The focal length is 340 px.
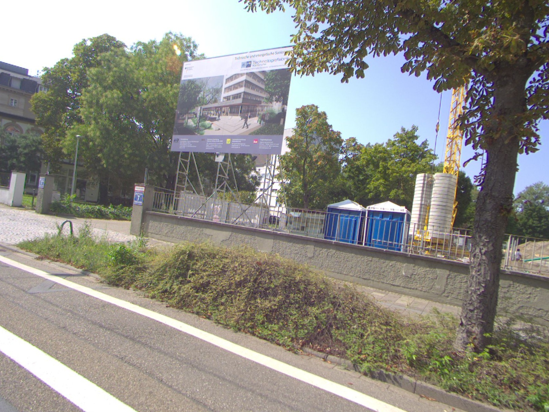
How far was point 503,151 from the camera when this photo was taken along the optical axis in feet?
13.9

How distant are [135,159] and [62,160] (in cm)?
1495

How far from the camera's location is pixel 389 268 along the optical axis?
8.57 metres

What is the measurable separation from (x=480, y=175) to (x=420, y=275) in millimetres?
4229

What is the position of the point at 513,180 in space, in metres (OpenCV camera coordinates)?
(2.89, -0.30, 4.20)

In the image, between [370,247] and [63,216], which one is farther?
[63,216]

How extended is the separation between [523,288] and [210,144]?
10.0 metres

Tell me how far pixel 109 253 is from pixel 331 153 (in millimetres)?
34147

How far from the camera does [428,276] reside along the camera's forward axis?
814 cm

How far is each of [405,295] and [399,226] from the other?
2.08 metres

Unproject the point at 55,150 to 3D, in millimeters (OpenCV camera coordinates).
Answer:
(-20126, -4905, 30639)

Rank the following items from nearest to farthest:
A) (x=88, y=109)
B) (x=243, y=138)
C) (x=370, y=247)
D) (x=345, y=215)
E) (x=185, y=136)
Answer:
1. (x=370, y=247)
2. (x=345, y=215)
3. (x=243, y=138)
4. (x=185, y=136)
5. (x=88, y=109)

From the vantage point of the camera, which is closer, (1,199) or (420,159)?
(1,199)

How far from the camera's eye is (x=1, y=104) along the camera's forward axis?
2166 inches

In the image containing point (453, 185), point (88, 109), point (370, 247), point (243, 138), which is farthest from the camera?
point (453, 185)

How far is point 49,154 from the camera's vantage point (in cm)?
3020

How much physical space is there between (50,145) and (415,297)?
3360 cm

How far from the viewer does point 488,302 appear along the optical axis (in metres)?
4.16

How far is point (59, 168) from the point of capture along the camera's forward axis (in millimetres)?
32191

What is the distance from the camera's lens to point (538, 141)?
4209mm

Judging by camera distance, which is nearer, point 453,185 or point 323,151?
point 453,185

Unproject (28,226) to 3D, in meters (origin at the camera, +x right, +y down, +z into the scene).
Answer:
(-9.22, 0.72, 12.38)

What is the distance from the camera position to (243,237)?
10.8 metres
